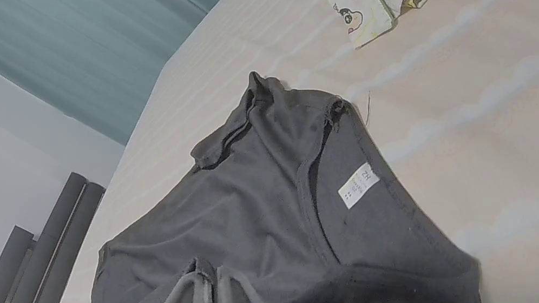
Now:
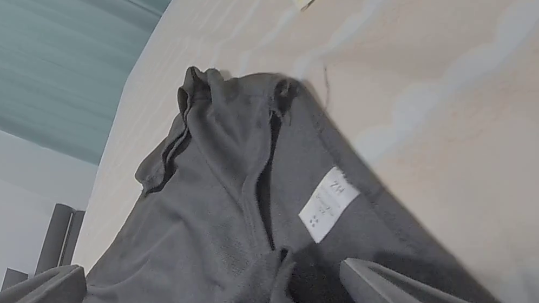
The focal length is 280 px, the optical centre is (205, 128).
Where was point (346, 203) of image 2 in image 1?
[370, 185]
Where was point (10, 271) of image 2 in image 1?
[17, 229]
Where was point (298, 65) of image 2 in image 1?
[350, 91]
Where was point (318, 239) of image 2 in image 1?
[349, 206]
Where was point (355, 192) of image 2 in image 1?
[377, 179]
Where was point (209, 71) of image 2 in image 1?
[270, 79]
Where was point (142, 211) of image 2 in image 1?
[190, 184]
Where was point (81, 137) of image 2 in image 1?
[110, 113]
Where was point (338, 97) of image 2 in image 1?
[374, 118]
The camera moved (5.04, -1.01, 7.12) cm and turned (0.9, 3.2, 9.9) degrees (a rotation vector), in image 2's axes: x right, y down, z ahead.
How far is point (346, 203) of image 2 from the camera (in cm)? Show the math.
Match in image 1: (370, 185)
Lens distortion: too large to triangulate
Estimated depth: about 11.5 cm
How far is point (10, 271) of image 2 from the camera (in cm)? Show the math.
Match in image 1: (17, 229)
Lens distortion: too large to triangulate
Estimated depth: about 166.7 cm
